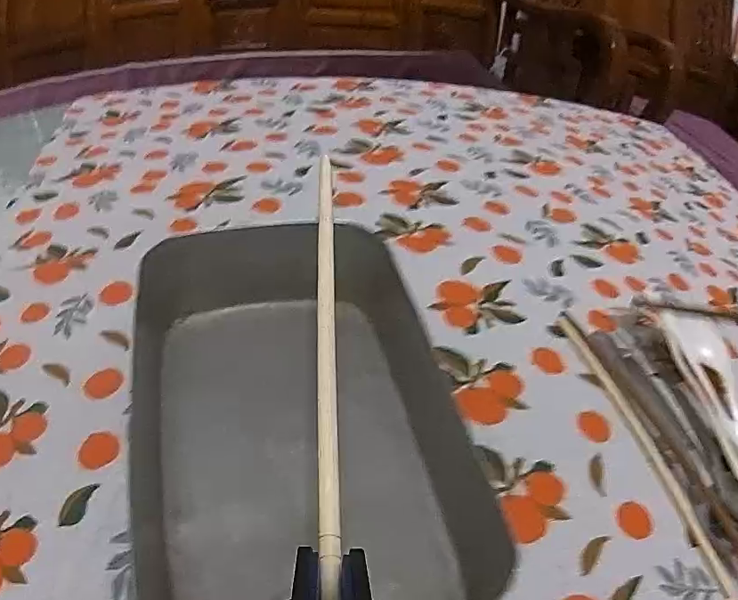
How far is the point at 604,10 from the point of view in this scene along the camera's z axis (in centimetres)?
125.7

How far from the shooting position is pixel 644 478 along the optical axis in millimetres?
248

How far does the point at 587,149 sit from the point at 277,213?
39.3 centimetres

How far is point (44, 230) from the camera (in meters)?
0.364

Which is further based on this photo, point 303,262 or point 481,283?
point 481,283

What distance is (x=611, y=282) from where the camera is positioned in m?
0.379

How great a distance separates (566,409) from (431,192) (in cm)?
22.2

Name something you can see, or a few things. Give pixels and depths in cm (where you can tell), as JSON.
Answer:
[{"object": "pale wooden chopstick", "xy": [327, 358]}, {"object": "empty metal tray", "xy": [154, 393]}, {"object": "orange-print cloth", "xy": [510, 198], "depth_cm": 45.4}]

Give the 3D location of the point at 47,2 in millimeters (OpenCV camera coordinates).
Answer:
(-712, -760, 996)

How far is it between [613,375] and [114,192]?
0.386 meters

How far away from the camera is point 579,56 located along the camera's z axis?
2.875 feet

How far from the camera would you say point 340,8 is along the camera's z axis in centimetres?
116.4

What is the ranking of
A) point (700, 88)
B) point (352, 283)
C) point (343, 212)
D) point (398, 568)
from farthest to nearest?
point (700, 88) → point (343, 212) → point (352, 283) → point (398, 568)

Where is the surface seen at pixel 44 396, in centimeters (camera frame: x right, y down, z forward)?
(-16.8, 4.3, 24.5)

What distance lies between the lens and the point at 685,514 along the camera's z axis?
23.2 cm

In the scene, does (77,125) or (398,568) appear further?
(77,125)

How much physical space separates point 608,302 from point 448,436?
8.23 inches

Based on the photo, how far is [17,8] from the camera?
980 millimetres
